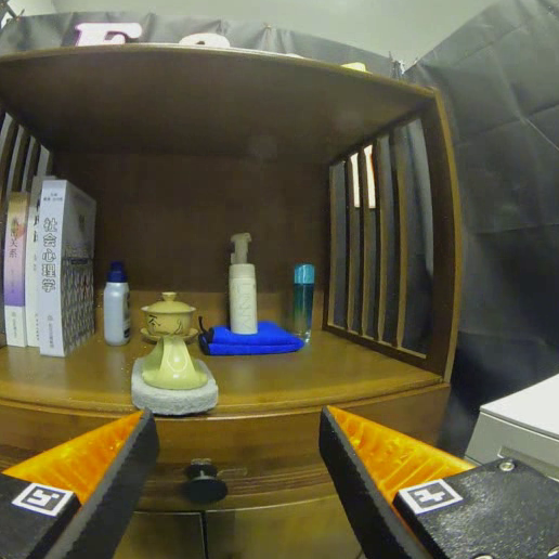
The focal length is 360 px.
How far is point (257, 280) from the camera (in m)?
0.633
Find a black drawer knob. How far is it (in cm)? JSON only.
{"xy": [204, 485], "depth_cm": 23.8}
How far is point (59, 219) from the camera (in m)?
0.388
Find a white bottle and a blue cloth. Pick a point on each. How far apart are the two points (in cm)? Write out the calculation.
White bottle: pixel (242, 272), depth ≈ 54.6 cm
Blue cloth: pixel (222, 342), depth ≈ 46.4 cm
Difference across the image ≈ 11.0 cm
Depth difference = 54.6 - 46.4 = 8.2 cm
Straight-line distance = √(difference across the image² + depth difference²) = √(11.0² + 8.2²) = 13.7 cm
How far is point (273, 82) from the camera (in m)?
0.351
